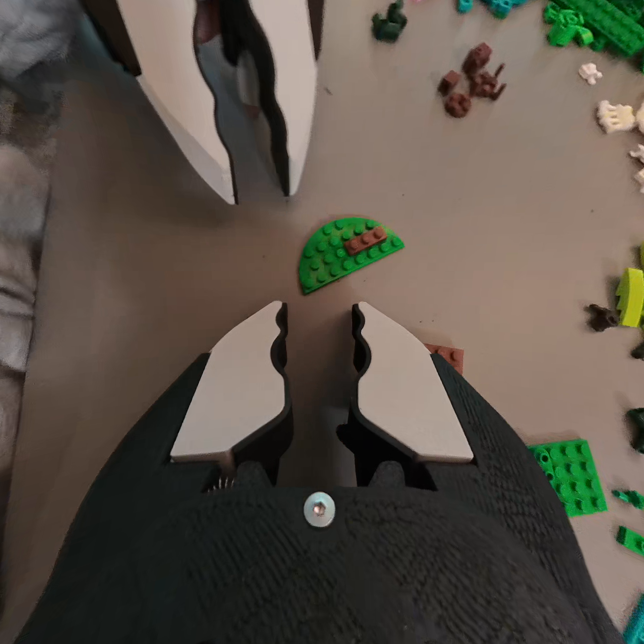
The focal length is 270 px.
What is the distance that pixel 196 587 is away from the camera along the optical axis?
0.135ft

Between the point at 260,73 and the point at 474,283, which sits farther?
the point at 474,283

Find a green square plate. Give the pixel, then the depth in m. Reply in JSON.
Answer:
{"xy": [571, 477], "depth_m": 0.133}

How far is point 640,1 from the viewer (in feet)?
0.62

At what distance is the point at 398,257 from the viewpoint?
0.16 m

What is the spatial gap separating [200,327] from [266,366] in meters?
0.07

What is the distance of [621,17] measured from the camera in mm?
188

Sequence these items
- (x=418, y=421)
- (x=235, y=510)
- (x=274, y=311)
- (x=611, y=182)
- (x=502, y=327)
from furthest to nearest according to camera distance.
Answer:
(x=611, y=182) → (x=502, y=327) → (x=274, y=311) → (x=418, y=421) → (x=235, y=510)

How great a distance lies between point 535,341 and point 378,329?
10.6cm

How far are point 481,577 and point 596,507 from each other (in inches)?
5.74

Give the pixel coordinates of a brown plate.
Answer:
(449, 355)

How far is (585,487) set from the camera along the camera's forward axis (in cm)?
13.1

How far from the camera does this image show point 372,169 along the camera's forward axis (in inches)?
6.65

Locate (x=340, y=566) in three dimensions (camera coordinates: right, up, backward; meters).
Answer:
(0.003, -0.039, -0.043)

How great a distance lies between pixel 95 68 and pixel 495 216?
0.27 metres

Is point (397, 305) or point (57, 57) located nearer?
point (397, 305)

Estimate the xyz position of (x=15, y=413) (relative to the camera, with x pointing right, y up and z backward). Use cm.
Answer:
(-14.9, -4.4, -13.1)

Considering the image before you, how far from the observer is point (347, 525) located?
0.05 metres

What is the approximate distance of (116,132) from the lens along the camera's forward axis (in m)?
0.17

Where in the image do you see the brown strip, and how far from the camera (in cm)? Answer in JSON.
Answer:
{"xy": [366, 240], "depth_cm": 15.1}
